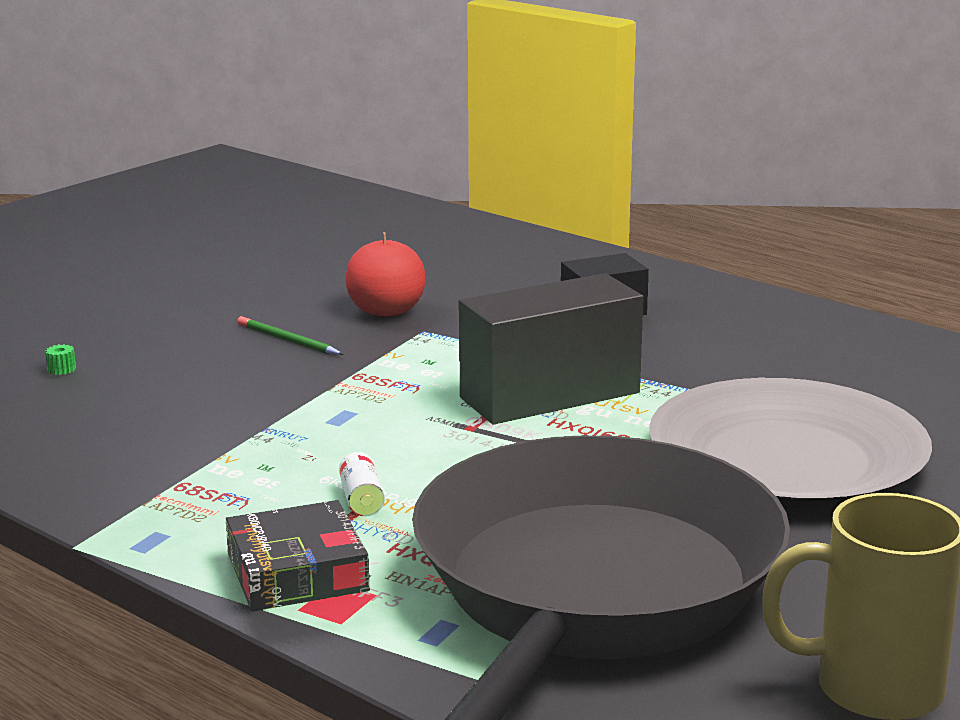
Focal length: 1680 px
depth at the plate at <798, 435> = 1.28 m.
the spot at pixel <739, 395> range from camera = 1.32 m.
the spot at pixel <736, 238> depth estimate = 4.20 m.
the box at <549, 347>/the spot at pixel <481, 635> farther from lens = The box at <549, 347>.
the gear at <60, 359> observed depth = 1.40 m.
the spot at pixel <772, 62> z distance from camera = 4.29 m.
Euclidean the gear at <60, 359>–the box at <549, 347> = 0.41 m.
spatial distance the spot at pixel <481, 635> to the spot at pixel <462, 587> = 0.04 m.
